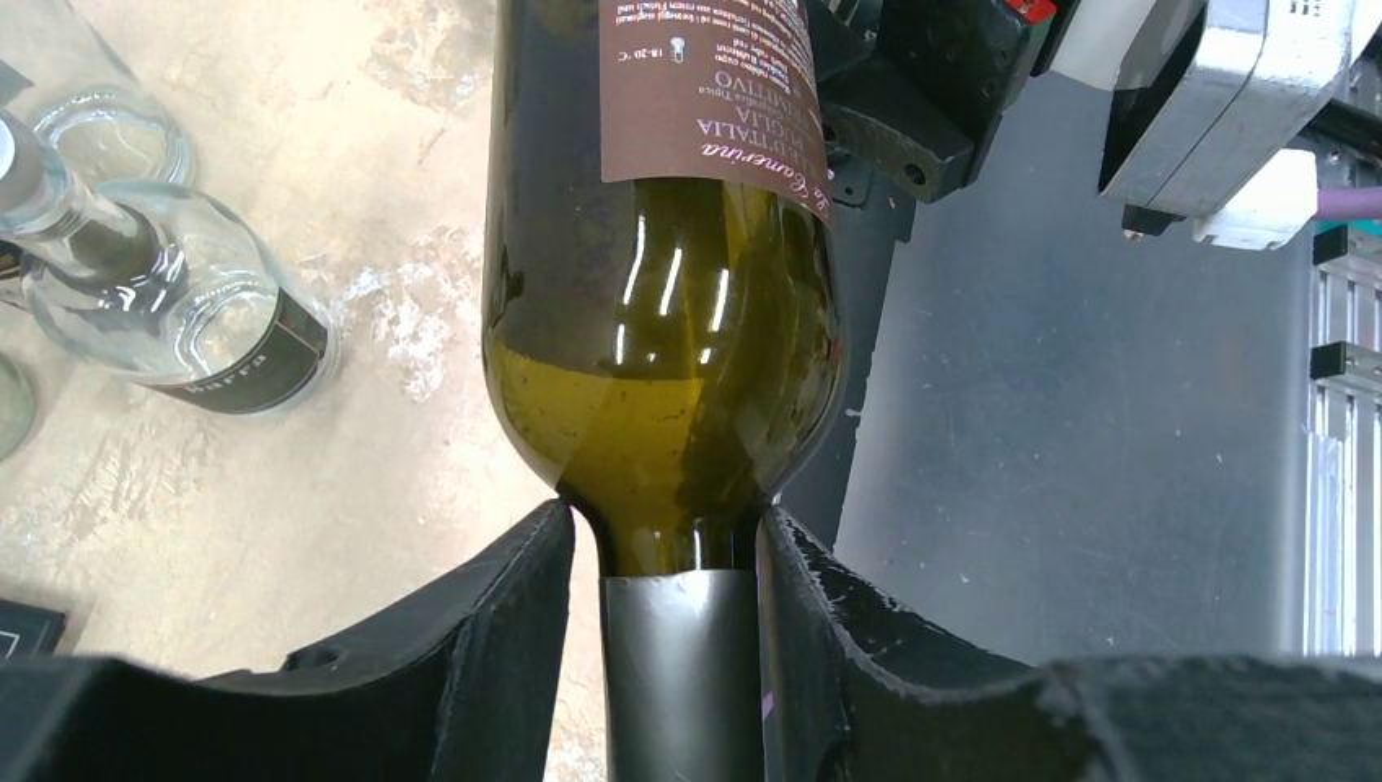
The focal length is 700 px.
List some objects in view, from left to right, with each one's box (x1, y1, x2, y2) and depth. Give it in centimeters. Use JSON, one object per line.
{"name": "clear glass bottle", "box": [0, 111, 336, 414], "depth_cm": 29.2}
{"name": "clear drinking glass", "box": [0, 354, 36, 459], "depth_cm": 39.3}
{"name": "black rectangular object", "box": [1312, 225, 1349, 266], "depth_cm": 63.4}

